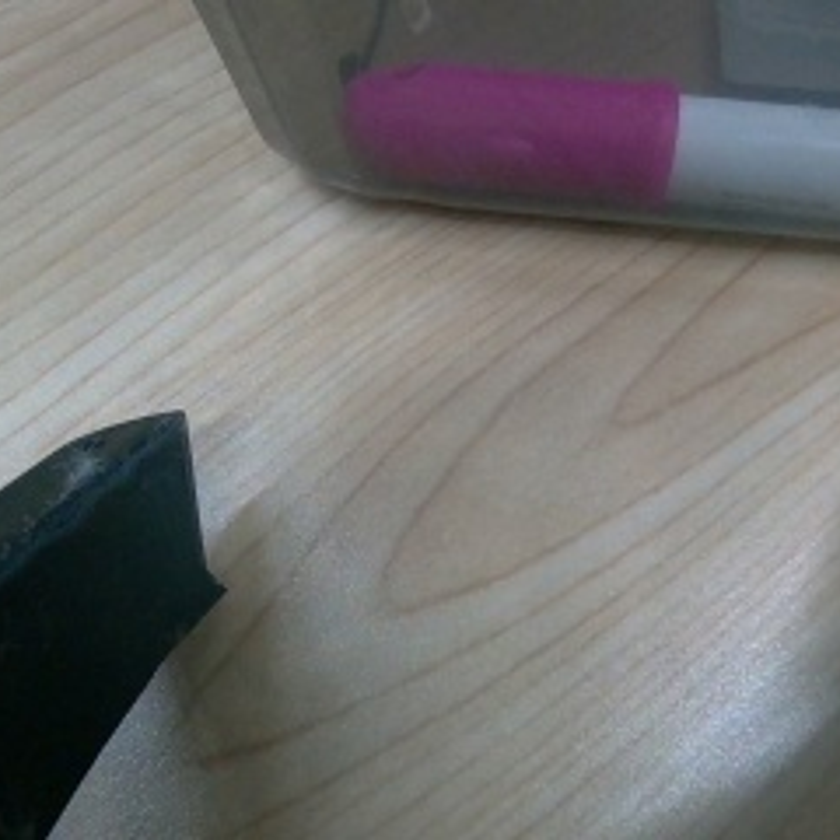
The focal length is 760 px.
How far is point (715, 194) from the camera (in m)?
0.107
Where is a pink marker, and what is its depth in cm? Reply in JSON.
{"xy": [467, 131], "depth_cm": 10.5}
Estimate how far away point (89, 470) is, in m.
0.071
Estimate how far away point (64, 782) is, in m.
0.063
